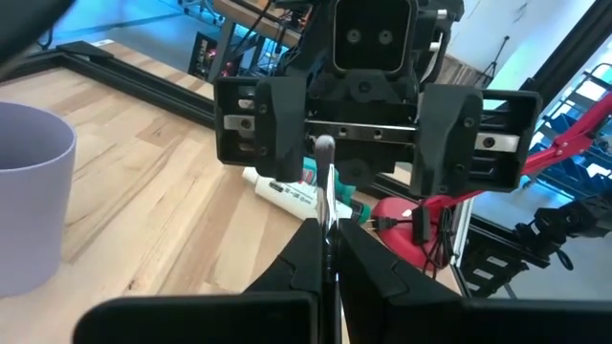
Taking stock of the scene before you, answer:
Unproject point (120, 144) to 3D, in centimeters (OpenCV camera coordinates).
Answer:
(-25.5, -4.1, 42.0)

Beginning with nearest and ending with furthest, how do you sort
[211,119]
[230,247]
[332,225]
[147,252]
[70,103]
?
[332,225] < [147,252] < [230,247] < [70,103] < [211,119]

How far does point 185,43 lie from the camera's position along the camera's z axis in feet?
10.372

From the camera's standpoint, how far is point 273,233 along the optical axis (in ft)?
1.334

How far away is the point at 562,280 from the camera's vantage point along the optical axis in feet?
8.667

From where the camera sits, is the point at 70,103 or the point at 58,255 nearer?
the point at 58,255

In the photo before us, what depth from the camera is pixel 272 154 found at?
18.5 centimetres

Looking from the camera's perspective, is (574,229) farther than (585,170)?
No

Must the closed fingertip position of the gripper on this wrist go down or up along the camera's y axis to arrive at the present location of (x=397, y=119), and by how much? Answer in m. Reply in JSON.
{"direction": "up", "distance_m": 0.052}

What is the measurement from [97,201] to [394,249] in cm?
40.2

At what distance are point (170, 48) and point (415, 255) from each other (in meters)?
3.096

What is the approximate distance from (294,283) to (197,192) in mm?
375

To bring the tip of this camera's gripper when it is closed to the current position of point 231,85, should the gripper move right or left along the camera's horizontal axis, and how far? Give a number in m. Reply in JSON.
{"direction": "left", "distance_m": 0.058}

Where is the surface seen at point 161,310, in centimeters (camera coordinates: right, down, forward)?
(-1.6, 1.5, 3.4)

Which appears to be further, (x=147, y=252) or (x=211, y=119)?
(x=211, y=119)

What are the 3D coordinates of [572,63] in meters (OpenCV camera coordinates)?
(0.388, -0.163, 0.449)

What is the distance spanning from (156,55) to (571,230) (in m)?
2.948

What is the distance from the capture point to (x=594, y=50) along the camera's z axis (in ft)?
1.435

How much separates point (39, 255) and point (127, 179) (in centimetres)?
16.0

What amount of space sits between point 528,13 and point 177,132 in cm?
507.3

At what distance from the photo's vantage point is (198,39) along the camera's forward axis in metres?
2.281

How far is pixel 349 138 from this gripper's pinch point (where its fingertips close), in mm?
89

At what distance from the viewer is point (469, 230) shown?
2.052 feet

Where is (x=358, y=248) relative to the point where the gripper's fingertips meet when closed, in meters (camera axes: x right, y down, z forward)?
(0.003, 0.000, -0.029)

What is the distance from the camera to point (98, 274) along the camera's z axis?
0.894 feet

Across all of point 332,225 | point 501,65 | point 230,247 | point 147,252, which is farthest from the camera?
point 501,65

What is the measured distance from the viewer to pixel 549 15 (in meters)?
3.818
